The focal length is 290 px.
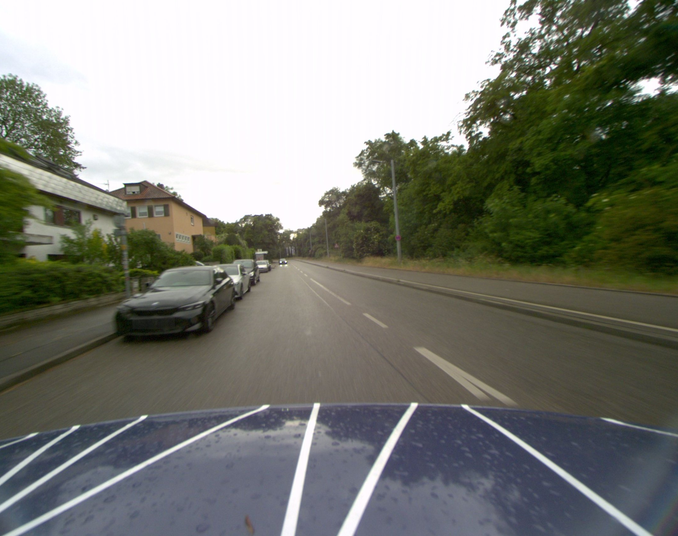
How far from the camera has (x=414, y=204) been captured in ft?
94.1

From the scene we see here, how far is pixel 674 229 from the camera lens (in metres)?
8.23

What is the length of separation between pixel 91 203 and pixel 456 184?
78.4ft

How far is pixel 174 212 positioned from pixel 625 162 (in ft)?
116

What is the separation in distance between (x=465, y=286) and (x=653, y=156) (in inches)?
397

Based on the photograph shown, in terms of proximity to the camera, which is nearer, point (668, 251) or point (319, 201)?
point (668, 251)

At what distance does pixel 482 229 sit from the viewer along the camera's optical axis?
16854 millimetres

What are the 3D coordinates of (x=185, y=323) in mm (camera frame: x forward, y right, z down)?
(5467, -3034, 1076)

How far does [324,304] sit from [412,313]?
3.28m

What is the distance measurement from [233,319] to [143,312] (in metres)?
2.95

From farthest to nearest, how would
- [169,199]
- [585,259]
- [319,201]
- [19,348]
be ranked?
[319,201], [169,199], [585,259], [19,348]

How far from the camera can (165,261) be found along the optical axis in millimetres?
16643

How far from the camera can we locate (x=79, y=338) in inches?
232

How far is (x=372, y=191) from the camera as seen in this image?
49538 millimetres

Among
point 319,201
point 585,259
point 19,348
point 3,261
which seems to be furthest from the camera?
point 319,201

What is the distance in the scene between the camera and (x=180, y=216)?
3240cm

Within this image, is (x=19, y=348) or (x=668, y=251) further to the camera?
(x=668, y=251)

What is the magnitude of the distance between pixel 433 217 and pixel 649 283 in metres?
16.3

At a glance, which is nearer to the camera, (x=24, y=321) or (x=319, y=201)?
(x=24, y=321)

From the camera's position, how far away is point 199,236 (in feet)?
122

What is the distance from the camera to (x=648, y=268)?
9.31 meters

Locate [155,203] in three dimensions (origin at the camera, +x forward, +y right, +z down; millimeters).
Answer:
(29748, -20002, -6976)

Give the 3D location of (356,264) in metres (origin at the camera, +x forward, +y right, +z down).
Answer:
(34.46, 1.86, -0.42)
